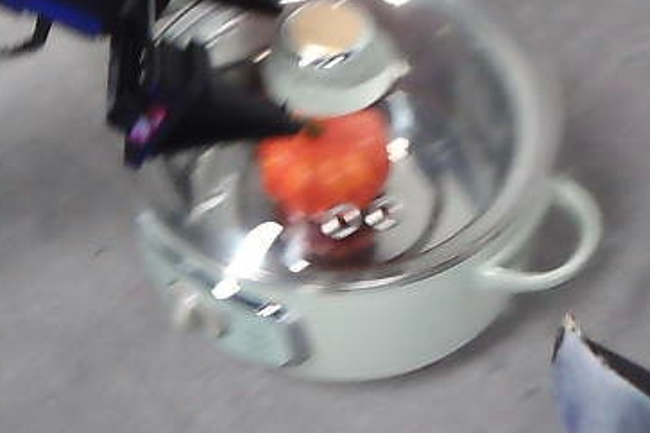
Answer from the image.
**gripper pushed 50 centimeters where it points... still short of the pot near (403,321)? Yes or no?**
no

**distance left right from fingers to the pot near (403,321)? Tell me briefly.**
Estimate: 6.7 centimeters to the right.

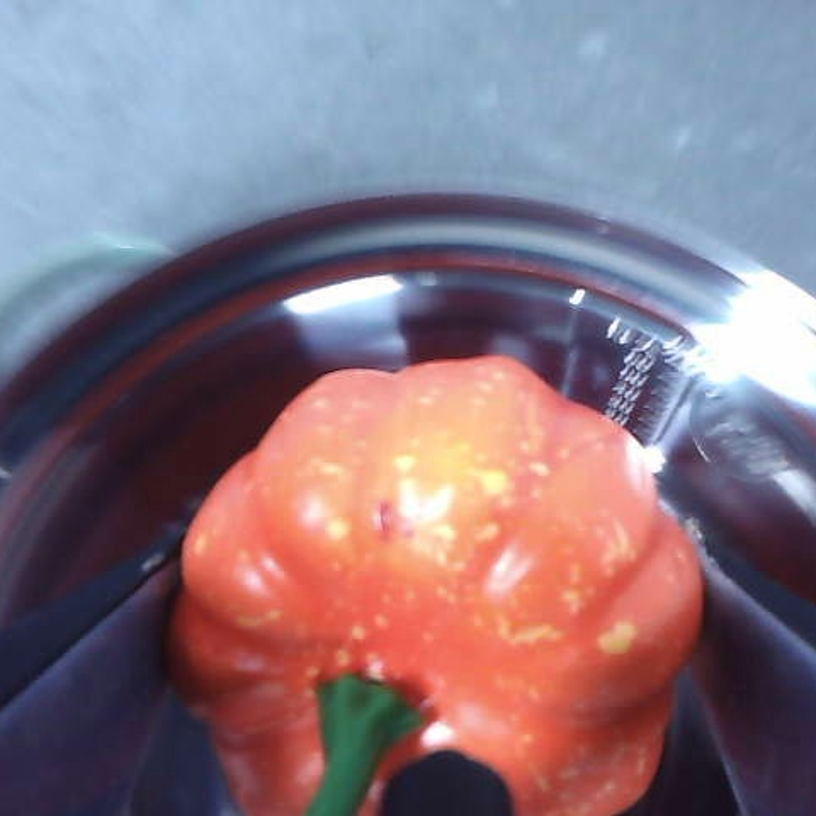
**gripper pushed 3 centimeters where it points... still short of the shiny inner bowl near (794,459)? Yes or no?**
yes

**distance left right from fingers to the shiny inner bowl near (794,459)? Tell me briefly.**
Estimate: 8.8 centimeters to the right.

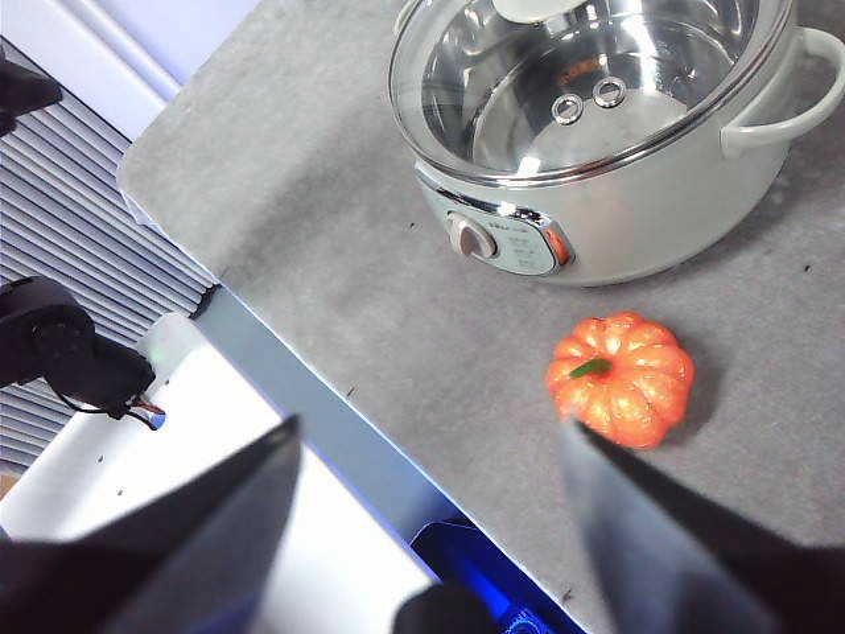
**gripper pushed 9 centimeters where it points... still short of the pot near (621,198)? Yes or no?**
yes

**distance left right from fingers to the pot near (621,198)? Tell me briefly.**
Estimate: 10.1 centimeters to the right.

